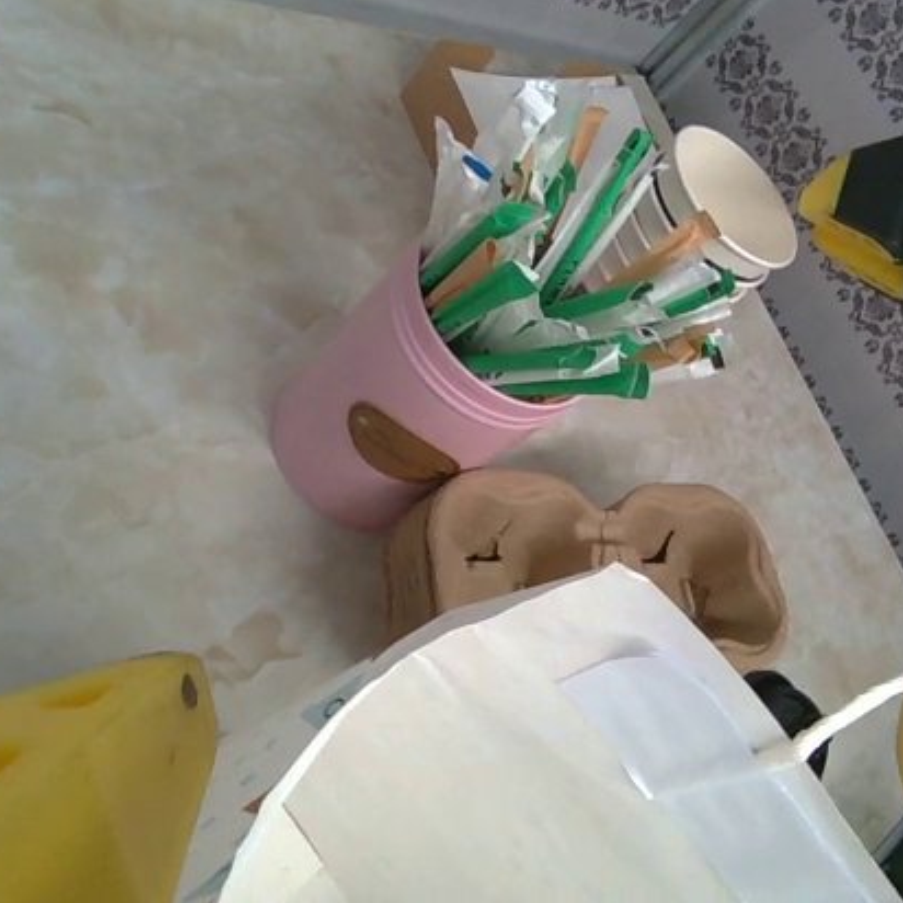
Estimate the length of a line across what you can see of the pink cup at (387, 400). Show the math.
Physical size ≈ 8.7 cm
Endpoints: (329, 343), (459, 471)
Apparent size = √((459 - 329)² + (471 - 343)²) = 182 px
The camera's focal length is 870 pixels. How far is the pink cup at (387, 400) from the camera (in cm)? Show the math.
Depth = focal length × physical size / apparent size = 870 × 8.7 / 182 = 41.6 cm
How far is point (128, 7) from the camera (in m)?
0.533
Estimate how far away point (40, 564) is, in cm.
36.4
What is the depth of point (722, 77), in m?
0.934
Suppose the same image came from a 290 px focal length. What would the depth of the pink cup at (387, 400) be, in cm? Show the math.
Depth = focal length × physical size / apparent size = 290 × 8.7 / 182 = 13.9 cm
